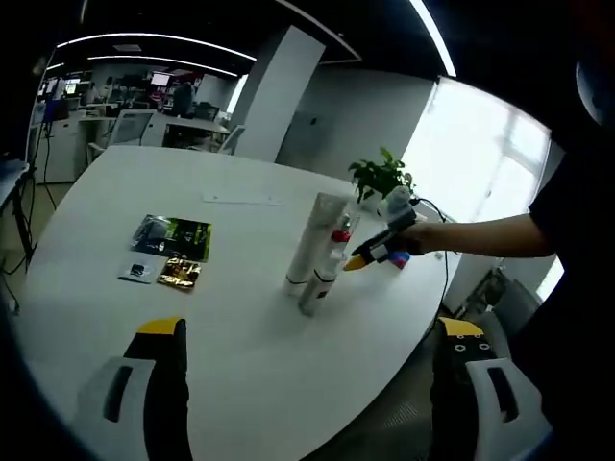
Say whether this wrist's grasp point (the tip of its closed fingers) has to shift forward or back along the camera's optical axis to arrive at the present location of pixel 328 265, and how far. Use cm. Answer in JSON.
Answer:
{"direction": "forward", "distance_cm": 15.6}

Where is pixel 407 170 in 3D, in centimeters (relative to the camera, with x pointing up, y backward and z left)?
(77.9, -235.2, -125.0)

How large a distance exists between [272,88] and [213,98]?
3.816m

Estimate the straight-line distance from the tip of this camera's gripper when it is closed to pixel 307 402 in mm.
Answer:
169

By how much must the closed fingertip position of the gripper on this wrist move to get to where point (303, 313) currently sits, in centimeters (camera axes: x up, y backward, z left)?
(-8.7, -19.3, 1.1)

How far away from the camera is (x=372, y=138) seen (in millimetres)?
2633

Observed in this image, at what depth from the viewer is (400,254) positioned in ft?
2.000

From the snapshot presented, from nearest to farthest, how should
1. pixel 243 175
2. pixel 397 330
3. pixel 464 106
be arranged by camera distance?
pixel 397 330, pixel 243 175, pixel 464 106

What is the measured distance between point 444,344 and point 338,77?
4.074 meters

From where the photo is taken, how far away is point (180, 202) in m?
0.442

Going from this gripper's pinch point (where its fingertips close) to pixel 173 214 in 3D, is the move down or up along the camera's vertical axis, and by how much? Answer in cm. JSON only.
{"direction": "up", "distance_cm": 8.7}

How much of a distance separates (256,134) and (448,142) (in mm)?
2634

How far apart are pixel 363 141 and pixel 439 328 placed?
3.056 m

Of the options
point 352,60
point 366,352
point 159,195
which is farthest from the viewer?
point 352,60

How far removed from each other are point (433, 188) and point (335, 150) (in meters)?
1.655

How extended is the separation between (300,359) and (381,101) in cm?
323.4

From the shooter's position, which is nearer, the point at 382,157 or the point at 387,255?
the point at 387,255

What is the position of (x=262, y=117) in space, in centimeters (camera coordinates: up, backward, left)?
(163.8, -257.1, 70.8)

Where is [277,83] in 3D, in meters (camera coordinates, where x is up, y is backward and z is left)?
(2.110, -2.326, 0.492)

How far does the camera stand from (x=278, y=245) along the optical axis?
46.6cm

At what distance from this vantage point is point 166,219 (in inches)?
14.14

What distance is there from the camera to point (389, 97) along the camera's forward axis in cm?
236.2

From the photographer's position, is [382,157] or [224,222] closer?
[224,222]

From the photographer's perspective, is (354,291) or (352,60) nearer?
(354,291)

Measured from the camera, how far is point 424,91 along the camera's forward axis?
1.995 metres

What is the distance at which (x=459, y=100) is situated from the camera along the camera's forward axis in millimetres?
1679

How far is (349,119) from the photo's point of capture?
2.865 metres
